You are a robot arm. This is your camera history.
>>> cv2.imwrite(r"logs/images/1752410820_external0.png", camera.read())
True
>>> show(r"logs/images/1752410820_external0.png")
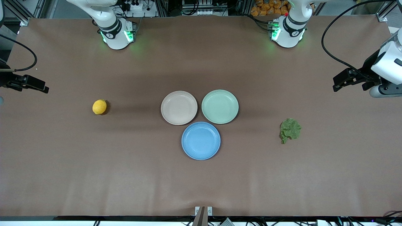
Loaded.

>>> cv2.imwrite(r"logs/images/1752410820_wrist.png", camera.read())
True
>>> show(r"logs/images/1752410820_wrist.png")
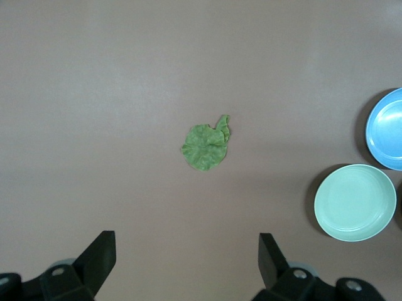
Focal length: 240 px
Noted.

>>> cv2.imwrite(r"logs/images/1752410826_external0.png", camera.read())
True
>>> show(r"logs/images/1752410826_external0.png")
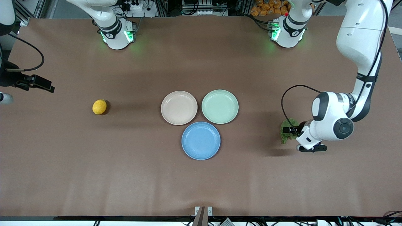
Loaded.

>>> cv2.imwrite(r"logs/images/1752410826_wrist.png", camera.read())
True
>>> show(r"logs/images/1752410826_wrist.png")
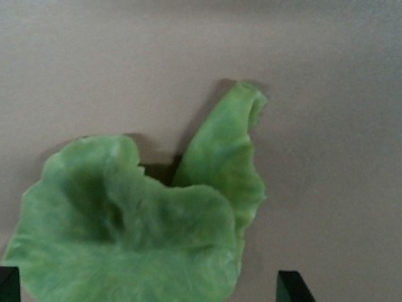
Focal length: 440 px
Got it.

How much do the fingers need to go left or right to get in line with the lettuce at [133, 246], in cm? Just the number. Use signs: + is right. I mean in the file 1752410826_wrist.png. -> -0.7
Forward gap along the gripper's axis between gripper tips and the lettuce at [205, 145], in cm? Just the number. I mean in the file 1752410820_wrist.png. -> 44.3
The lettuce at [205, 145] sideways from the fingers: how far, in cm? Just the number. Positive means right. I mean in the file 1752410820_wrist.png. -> 1.6
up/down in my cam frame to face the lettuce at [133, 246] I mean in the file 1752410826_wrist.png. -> up
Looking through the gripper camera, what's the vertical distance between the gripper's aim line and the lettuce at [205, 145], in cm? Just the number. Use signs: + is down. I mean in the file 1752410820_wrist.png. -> -4.2
